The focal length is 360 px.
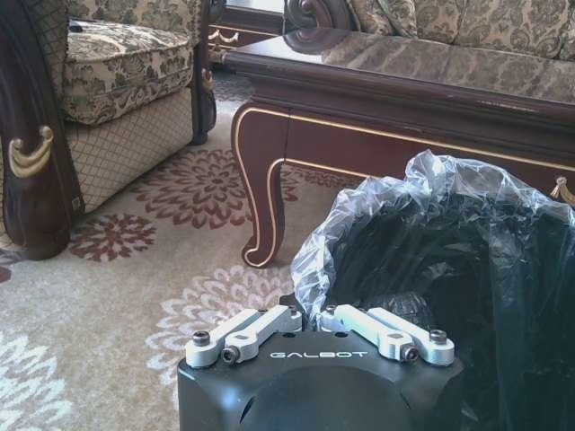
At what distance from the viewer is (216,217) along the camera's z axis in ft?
3.588

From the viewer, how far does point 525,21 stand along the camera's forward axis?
74.36 inches

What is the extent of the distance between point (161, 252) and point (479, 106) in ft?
2.578

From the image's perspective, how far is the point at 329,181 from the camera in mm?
1370

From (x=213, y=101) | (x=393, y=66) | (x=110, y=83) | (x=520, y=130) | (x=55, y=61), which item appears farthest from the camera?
(x=213, y=101)

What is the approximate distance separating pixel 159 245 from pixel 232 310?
30.5cm

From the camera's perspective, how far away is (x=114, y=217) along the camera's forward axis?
1036mm

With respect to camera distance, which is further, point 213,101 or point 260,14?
point 260,14

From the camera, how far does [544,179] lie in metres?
0.625

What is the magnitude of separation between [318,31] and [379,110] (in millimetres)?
587

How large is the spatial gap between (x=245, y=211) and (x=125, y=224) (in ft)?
1.168

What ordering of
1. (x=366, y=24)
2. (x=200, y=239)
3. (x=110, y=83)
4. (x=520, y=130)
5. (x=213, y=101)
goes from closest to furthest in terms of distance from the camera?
(x=520, y=130) < (x=110, y=83) < (x=200, y=239) < (x=213, y=101) < (x=366, y=24)

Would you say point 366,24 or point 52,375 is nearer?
point 52,375

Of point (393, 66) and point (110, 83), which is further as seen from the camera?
point (110, 83)

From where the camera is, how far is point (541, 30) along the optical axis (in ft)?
6.192

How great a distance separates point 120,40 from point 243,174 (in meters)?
0.529

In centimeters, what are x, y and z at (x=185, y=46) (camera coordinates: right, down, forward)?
(-33.1, -56.0, 113.1)

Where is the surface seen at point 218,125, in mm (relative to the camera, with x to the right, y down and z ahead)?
(-347, -473, 1761)

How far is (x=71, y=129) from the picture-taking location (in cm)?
84.8

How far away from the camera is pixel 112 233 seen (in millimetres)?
972

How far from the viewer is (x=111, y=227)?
99.4 cm

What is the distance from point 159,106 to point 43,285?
2.140ft

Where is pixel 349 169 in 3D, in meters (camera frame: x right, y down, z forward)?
(0.124, -0.102, 0.712)
